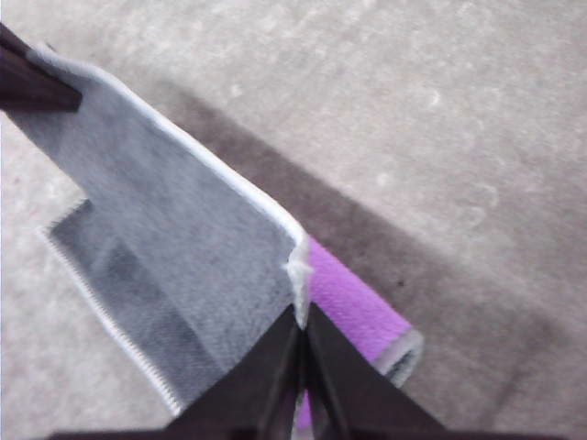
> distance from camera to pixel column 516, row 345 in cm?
16 cm
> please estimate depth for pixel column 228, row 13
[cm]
31 cm
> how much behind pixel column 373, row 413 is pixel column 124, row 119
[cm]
13 cm
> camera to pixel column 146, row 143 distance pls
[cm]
20 cm
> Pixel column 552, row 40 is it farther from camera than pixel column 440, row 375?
Yep
